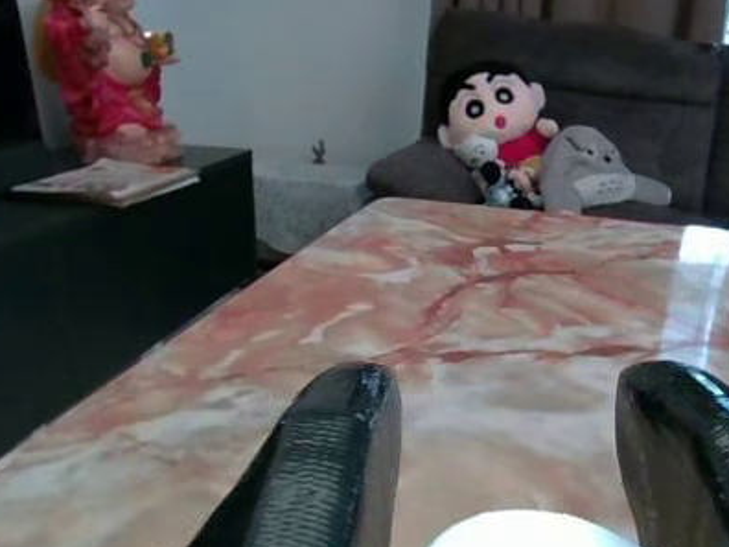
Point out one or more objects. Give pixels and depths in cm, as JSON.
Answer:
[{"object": "red figurine", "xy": [105, 56], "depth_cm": 148.5}]

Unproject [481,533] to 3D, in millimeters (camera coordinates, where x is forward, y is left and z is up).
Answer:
(72, -12, -26)

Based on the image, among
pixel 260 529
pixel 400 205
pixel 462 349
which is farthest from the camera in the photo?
pixel 400 205

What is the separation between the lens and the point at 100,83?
59.71 inches

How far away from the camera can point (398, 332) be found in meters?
0.46

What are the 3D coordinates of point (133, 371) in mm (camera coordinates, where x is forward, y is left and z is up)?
(419, 125, -54)

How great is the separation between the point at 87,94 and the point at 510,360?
1.32 m

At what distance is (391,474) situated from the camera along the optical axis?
83 mm

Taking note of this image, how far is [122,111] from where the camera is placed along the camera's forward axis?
157.0 cm

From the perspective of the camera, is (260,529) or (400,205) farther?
(400,205)

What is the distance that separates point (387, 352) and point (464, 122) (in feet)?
4.70

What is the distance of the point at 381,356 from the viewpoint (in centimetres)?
43.2

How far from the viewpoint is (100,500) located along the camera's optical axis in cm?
30.9

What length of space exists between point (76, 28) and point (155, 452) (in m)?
1.32

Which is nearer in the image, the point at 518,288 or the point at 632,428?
the point at 632,428

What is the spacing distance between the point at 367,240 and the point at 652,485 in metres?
0.58

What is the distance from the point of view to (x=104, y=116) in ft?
5.08

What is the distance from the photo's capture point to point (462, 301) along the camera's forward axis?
51.6 centimetres
